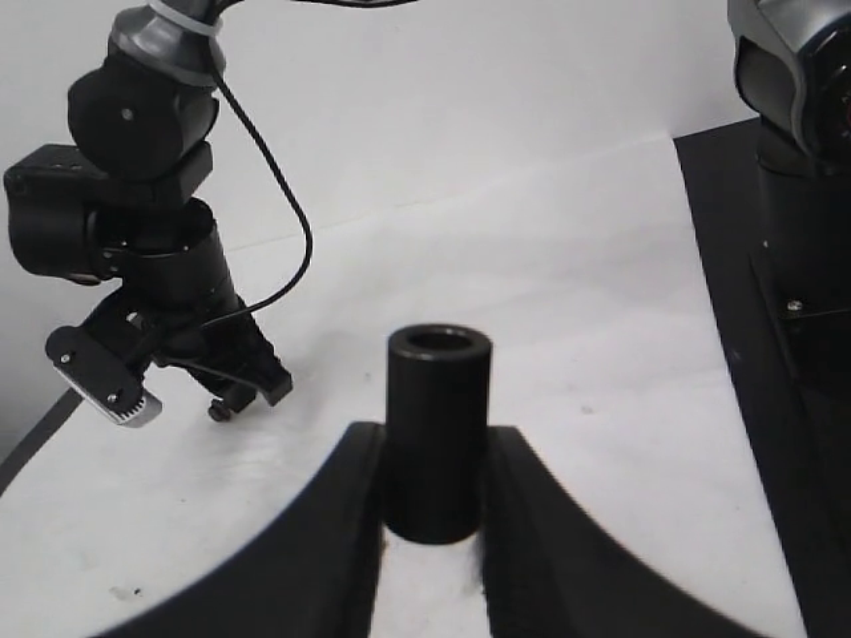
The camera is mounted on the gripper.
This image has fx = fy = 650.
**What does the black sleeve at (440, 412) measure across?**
Approx. 1.8cm

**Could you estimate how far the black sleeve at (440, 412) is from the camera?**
Approx. 10.3cm

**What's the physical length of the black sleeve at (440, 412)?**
Approx. 3.6cm

